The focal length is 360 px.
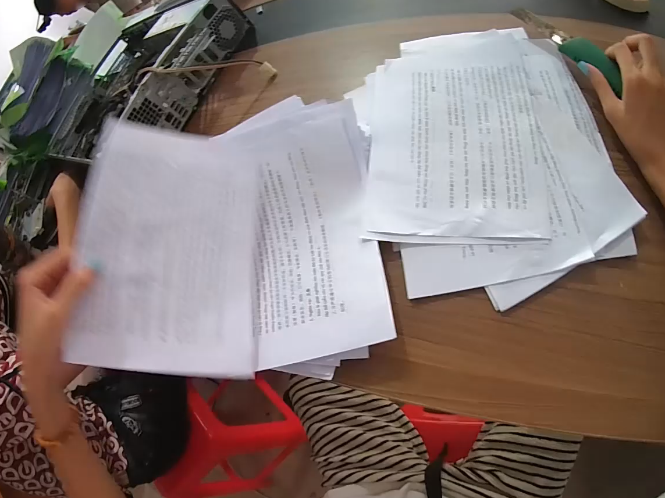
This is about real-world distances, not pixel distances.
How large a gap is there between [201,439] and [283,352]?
1.735 ft

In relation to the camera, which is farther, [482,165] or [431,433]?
[431,433]

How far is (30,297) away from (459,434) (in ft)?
1.785

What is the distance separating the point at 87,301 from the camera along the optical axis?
0.217 meters

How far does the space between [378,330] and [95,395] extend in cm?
65.4

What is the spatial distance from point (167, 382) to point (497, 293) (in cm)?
58.4

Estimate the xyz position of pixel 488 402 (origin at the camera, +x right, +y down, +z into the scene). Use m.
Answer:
(0.111, 0.105, 0.219)

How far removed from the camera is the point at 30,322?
186mm

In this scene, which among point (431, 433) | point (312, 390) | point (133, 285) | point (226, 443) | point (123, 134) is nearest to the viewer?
point (133, 285)

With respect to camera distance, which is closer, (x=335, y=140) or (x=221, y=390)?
(x=335, y=140)

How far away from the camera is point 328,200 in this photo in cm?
31.4

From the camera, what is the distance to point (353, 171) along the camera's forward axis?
1.036ft

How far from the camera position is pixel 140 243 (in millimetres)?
257

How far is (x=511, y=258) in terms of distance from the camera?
24.4 cm

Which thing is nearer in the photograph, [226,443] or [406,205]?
[406,205]

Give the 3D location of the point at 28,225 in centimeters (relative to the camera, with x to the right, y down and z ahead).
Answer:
(-60.1, -6.5, 52.5)

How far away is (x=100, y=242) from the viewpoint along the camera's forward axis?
0.785 ft

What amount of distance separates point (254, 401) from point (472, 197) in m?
1.027

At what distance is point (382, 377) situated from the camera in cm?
25.8

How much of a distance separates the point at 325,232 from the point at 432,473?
325 mm

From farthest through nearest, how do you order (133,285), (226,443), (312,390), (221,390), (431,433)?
(221,390)
(226,443)
(312,390)
(431,433)
(133,285)

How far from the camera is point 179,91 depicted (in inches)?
17.88

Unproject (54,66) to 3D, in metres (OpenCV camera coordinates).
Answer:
(-0.651, -0.465, 0.586)
